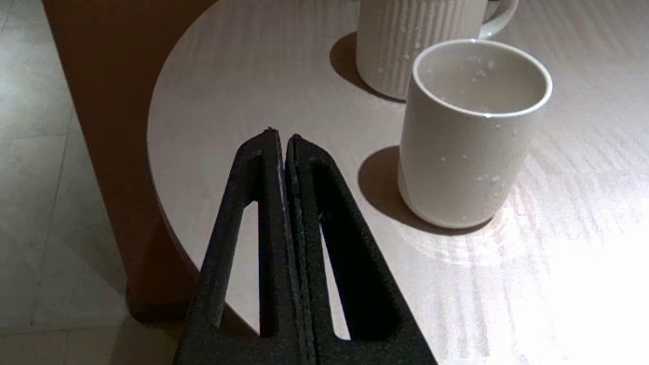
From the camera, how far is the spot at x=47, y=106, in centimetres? 156.5
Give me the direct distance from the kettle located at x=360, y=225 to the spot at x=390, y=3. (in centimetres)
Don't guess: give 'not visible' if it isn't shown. not visible
